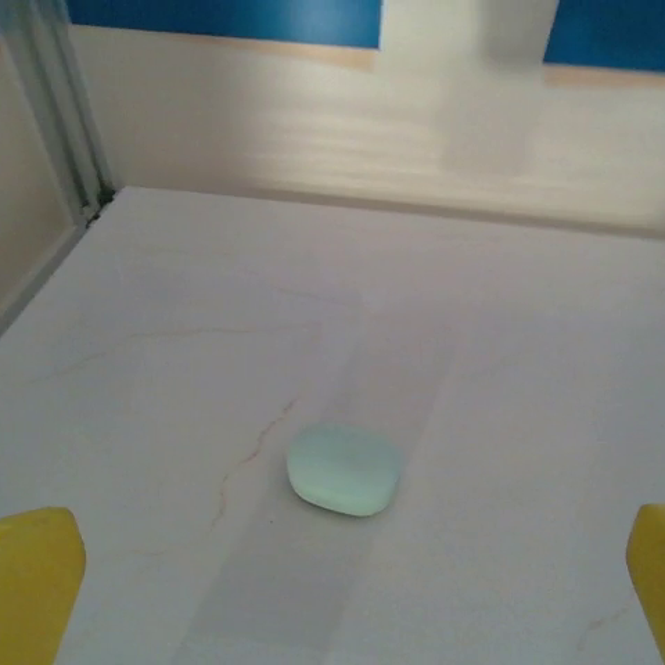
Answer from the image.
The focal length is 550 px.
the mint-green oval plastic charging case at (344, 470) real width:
5.7cm
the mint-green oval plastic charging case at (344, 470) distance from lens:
27.1cm
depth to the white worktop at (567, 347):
37.1cm
